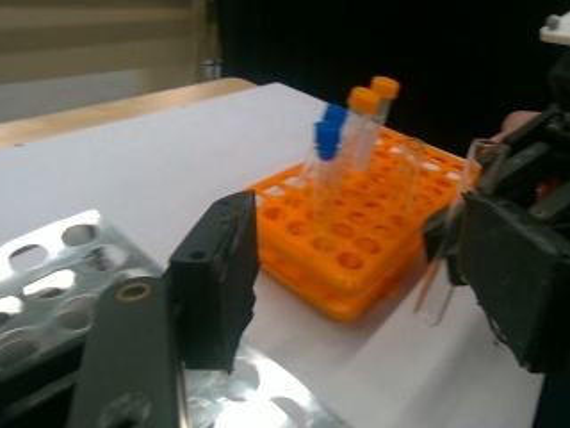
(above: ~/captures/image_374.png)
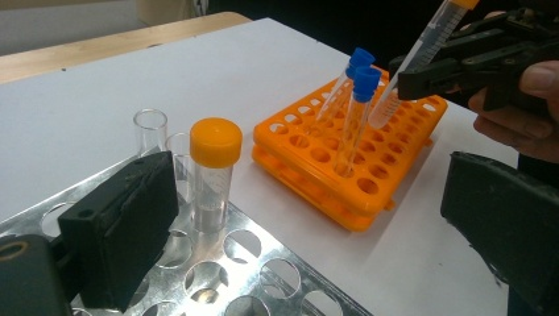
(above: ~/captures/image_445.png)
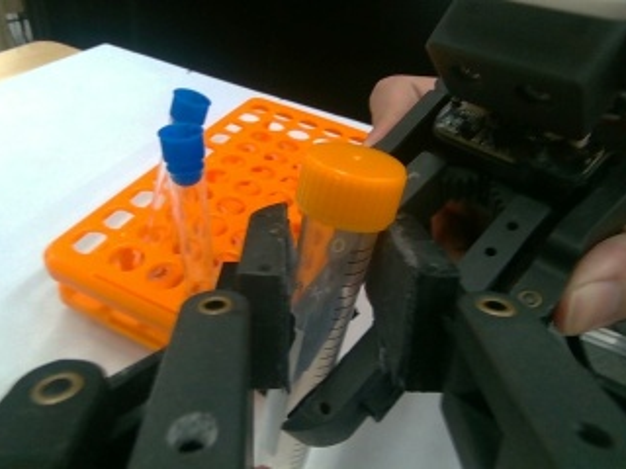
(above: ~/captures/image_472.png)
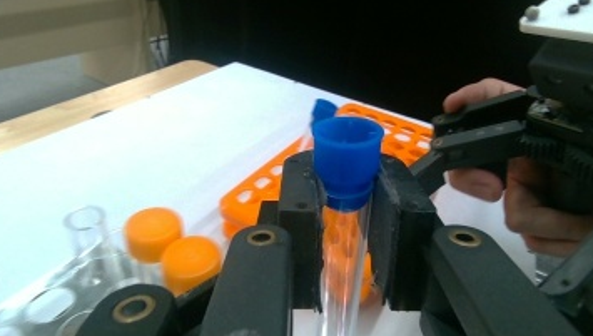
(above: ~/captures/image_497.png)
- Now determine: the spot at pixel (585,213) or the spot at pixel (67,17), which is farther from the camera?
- The spot at pixel (67,17).
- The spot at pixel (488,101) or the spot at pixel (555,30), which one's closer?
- The spot at pixel (555,30).
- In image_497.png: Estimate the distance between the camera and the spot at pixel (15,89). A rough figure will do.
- 70in.
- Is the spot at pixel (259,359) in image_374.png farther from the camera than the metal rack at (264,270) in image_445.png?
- Yes.
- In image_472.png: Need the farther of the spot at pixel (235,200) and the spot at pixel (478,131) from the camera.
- The spot at pixel (235,200).
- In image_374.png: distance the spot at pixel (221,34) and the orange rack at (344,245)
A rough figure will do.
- 55in.
